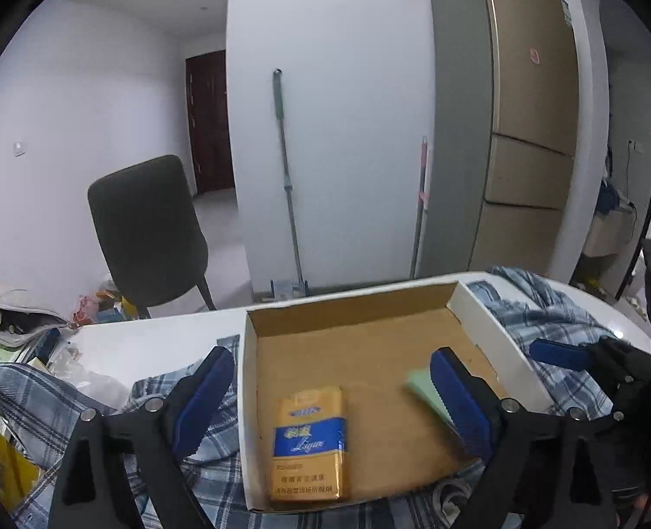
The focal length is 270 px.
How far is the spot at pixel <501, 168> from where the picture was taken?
Maybe 73.2cm.

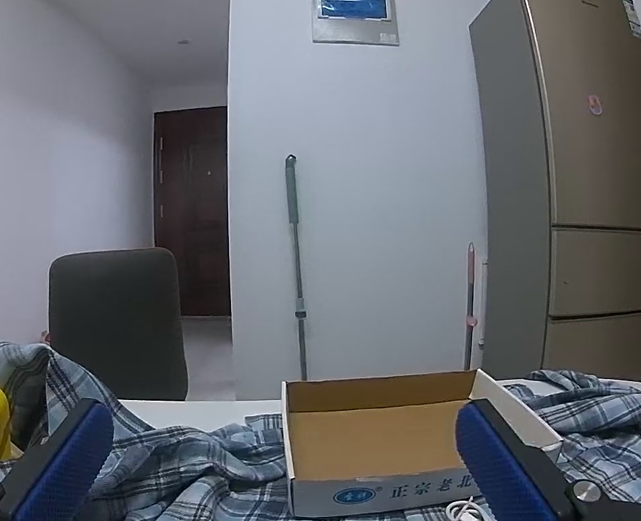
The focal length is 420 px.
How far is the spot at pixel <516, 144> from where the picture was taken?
Maybe 119.3cm.

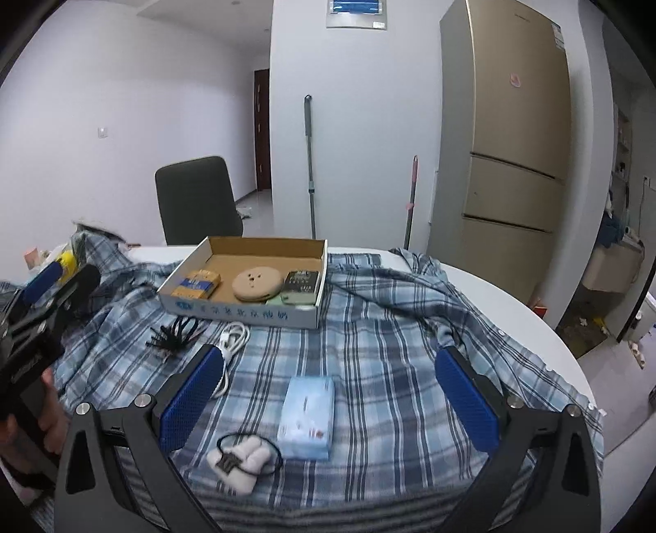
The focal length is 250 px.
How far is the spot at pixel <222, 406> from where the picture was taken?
Maybe 21.7cm.

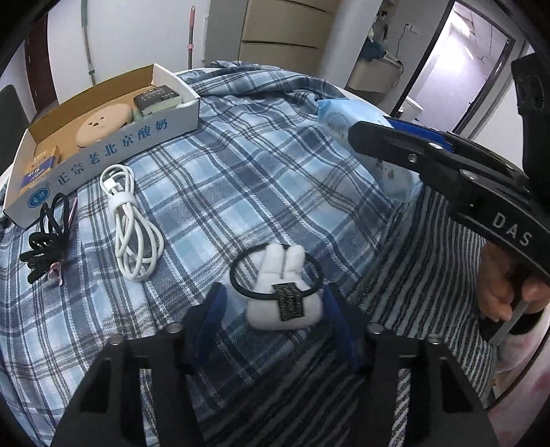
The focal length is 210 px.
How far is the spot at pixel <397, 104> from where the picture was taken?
Maybe 175.5cm.

